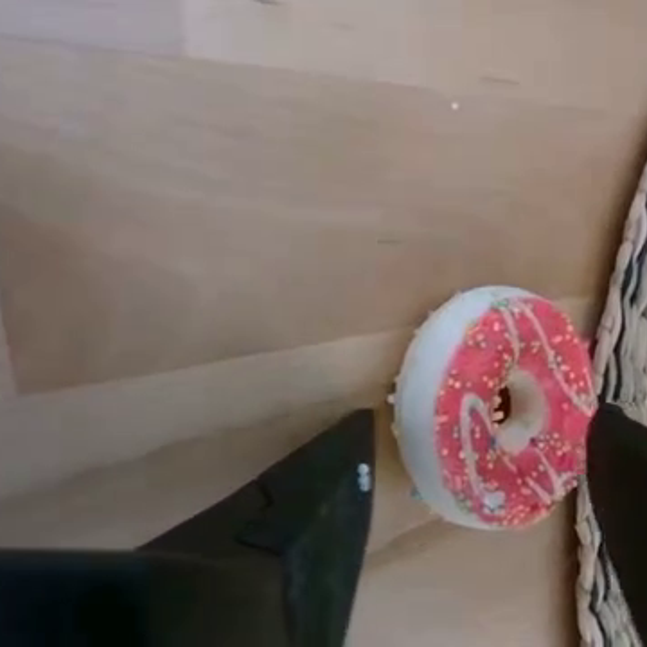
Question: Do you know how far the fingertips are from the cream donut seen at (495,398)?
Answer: About 0.9 cm.

